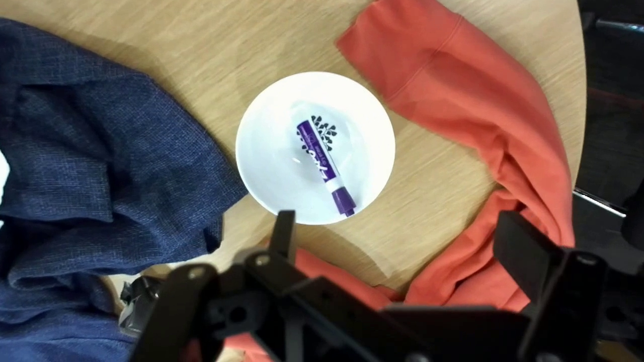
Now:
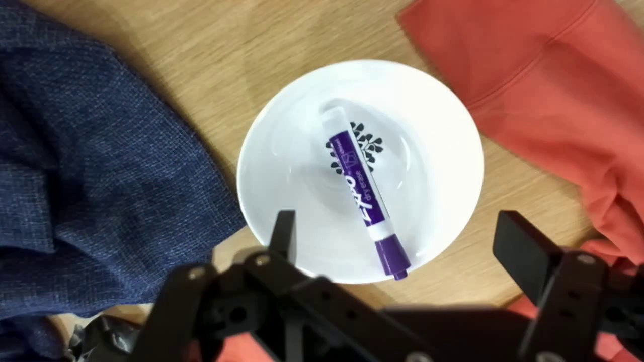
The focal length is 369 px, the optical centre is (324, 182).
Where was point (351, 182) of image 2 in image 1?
[312, 154]
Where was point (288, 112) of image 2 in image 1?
[266, 109]
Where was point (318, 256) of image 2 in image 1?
[295, 208]
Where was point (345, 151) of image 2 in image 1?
[307, 133]
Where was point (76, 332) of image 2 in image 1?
[125, 287]
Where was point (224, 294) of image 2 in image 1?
on the gripper
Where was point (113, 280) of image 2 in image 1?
[153, 242]
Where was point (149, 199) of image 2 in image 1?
[176, 179]
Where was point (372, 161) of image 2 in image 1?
[330, 142]
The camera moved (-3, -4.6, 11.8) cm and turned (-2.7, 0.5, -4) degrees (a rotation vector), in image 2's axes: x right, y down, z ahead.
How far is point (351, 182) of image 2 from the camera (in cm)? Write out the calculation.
In image 1: (312, 154)
Lens distortion: small
Corrected for the turn = (312, 154) rotated by (2.7, -0.5, 4) degrees = (311, 136)
Disparity in y = 136 - 182 = -46 px
Pixels from centre = 136 - 182 = -46 px
Depth = (focal length * move down - pixels from centre * move ahead) / disparity = (369 * (-4.6) - (-46) * 11.8) / (-46) = (-1697.4 - (-542.8)) / (-46) = -1154.6 / (-46) = 25.1 cm
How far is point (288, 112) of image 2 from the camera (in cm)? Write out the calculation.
In image 1: (266, 109)
Lens distortion: small
Corrected for the turn = (266, 109) rotated by (2.7, -0.5, 4) degrees = (268, 87)
Disparity in y = 87 - 112 = -25 px
Pixels from centre = 87 - 182 = -95 px
Depth = (focal length * move down - pixels from centre * move ahead) / disparity = (369 * (-4.6) - (-95) * 11.8) / (-25) = (-1697.4 - (-1121)) / (-25) = -576.4 / (-25) = 23.1 cm
